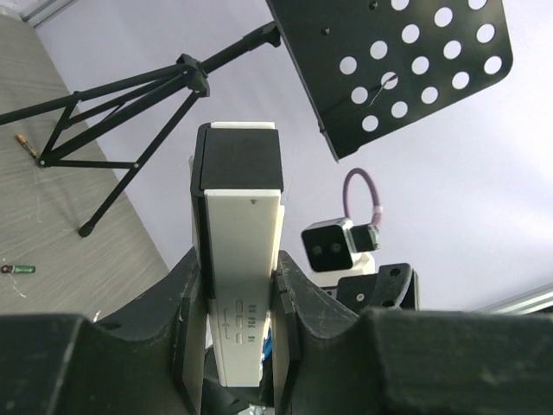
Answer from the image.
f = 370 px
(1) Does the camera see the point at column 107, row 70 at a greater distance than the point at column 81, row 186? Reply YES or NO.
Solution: YES
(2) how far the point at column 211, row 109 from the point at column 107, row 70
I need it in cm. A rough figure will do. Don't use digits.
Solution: twenty-four centimetres
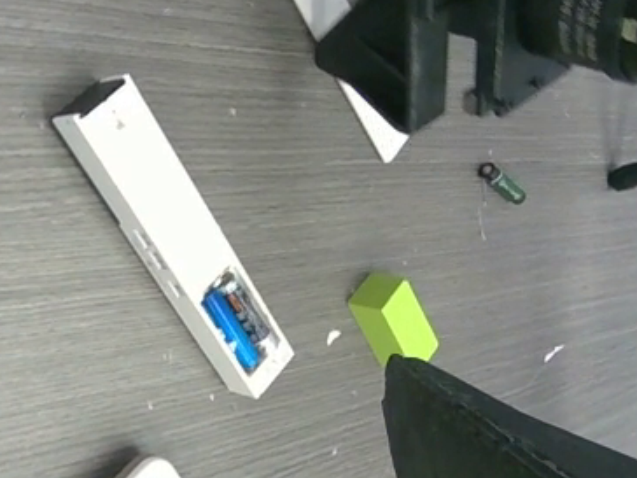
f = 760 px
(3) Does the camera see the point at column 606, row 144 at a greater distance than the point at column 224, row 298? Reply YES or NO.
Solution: YES
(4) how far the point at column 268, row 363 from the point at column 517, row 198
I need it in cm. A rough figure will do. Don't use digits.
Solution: twenty-four centimetres
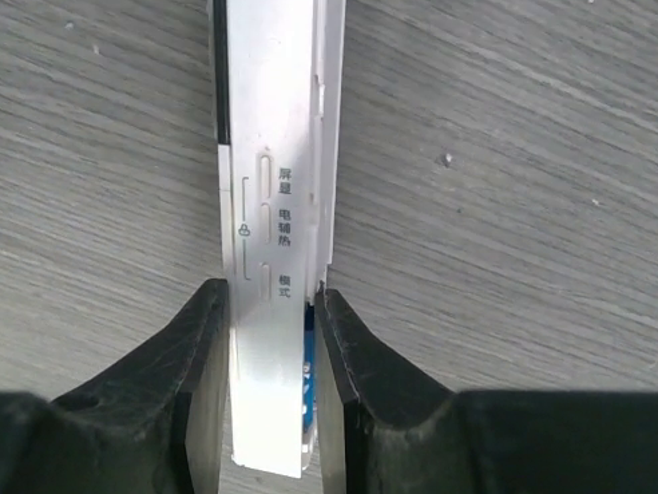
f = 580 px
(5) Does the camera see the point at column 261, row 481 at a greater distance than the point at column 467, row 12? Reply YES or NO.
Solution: YES
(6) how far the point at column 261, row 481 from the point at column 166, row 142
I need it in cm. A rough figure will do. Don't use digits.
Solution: thirteen centimetres
